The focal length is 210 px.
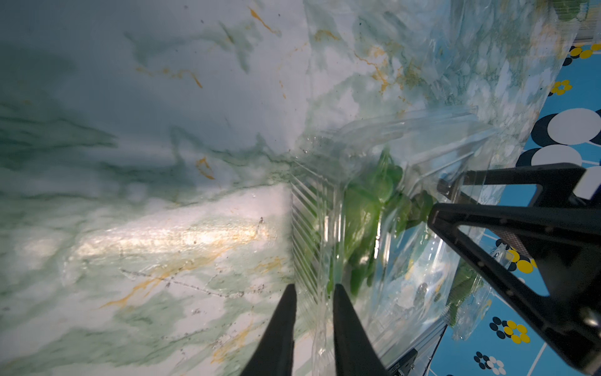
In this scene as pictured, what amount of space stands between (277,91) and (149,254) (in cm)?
10.3

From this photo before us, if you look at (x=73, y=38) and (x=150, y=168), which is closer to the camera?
(x=73, y=38)

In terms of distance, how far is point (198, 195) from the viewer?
0.360ft

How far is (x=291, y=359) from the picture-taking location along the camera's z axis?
0.089 m

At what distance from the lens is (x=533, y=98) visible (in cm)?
41.5

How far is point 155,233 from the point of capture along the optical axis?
10.3 cm

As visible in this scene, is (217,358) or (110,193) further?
(217,358)

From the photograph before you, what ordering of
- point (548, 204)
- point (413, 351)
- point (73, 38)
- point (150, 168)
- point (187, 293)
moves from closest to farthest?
point (73, 38)
point (150, 168)
point (187, 293)
point (548, 204)
point (413, 351)

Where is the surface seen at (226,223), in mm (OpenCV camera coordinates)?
(-49, 25, 123)

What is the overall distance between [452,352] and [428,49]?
791mm

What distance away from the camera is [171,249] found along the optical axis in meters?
0.110

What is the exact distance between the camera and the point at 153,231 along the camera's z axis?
10.3 centimetres

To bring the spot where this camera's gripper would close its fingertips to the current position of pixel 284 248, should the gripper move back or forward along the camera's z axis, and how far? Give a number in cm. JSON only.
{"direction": "forward", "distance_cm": 6.1}

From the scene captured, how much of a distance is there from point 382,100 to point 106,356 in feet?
0.732

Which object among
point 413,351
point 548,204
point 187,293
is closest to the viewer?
point 187,293

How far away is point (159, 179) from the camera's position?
0.097 metres

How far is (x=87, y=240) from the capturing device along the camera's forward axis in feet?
0.296

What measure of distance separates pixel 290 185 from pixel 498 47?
0.307 metres

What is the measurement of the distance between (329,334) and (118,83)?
0.596ft

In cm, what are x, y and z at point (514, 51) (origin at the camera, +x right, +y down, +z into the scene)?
(28.2, -16.2, 28.7)

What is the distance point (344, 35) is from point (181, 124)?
10.4cm

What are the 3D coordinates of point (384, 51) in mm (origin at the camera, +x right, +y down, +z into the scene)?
(53, -84, 151)

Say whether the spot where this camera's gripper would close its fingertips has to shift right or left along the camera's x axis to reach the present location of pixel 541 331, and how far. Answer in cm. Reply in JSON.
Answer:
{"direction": "right", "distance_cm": 11.0}

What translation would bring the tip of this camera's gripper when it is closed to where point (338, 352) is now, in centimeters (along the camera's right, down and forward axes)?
(1.0, 0.5, -2.4)

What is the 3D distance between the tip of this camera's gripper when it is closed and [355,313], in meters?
0.026

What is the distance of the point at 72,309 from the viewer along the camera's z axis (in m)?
0.094

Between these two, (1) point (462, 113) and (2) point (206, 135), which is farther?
(1) point (462, 113)
